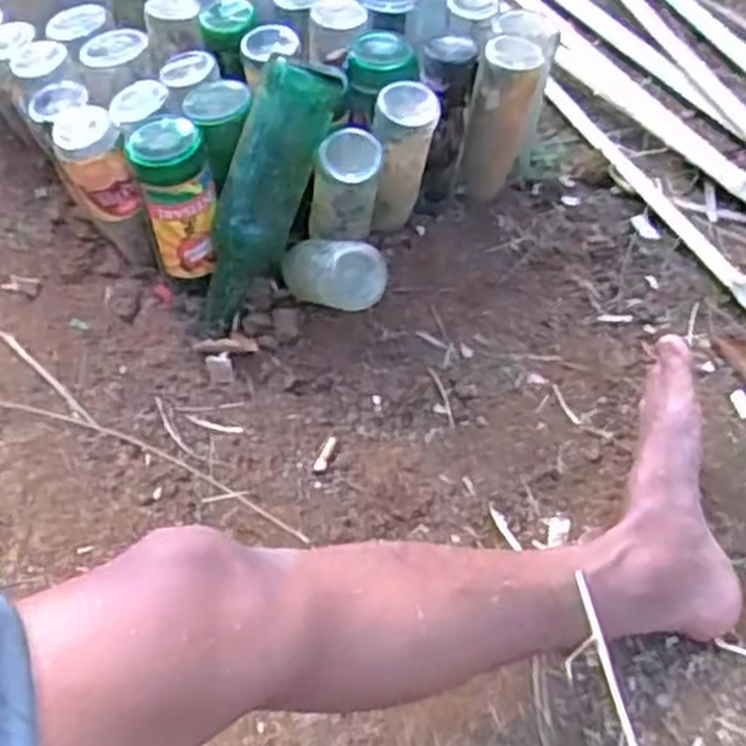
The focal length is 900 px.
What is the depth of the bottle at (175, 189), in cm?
84.5
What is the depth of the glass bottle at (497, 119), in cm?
93.8
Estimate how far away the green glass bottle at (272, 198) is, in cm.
84.4
